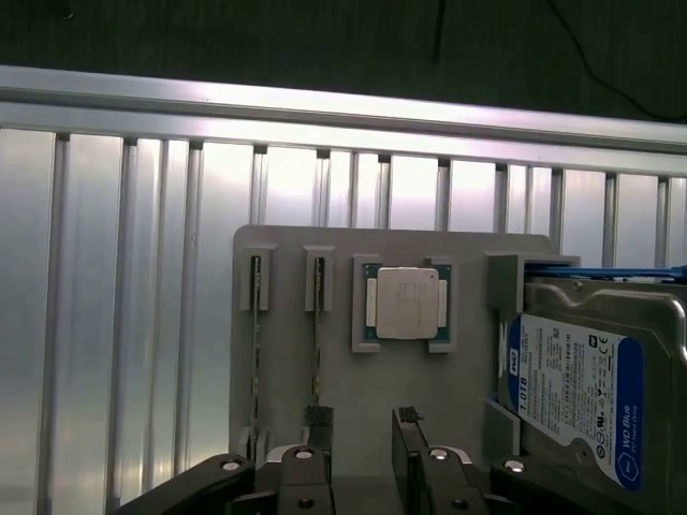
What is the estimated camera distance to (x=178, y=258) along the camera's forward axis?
0.263 meters

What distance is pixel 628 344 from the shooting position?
0.163 meters

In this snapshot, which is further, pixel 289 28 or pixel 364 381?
pixel 289 28

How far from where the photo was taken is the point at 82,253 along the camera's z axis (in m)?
0.257

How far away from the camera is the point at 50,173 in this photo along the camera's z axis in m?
0.256

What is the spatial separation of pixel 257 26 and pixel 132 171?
3.330 feet

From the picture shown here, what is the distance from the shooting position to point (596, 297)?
0.597 feet

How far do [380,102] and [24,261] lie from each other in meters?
0.242

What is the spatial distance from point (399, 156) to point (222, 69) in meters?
0.979

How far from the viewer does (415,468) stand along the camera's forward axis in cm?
10.3

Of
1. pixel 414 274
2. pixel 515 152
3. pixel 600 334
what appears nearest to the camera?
pixel 600 334

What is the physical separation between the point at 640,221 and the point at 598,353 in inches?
6.53

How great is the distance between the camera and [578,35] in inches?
47.98

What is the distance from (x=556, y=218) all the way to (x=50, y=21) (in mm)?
1287

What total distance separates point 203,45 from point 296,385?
3.583ft

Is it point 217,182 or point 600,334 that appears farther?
point 217,182

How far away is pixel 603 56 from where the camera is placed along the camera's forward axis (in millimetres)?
1226

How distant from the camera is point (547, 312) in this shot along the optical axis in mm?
215

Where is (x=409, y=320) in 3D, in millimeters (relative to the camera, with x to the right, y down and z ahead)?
(40, 35, 254)

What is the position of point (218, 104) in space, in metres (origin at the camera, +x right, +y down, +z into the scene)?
(-0.078, -0.099, 0.264)

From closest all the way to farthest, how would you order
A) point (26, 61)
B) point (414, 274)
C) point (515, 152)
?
point (414, 274) < point (515, 152) < point (26, 61)

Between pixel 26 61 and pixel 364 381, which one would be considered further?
pixel 26 61

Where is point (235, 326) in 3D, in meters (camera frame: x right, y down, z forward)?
(-0.065, 0.039, 0.259)
